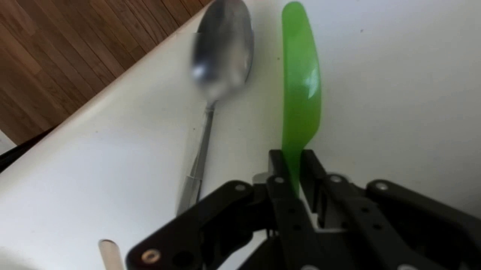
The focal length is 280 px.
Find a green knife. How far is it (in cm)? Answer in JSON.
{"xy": [302, 83], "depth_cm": 15.0}
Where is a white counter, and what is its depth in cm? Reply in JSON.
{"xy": [394, 93], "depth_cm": 16.6}
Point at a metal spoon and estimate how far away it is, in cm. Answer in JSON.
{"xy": [203, 150], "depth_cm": 19.2}
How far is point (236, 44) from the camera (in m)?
0.14
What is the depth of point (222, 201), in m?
0.11
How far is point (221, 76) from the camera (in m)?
0.15
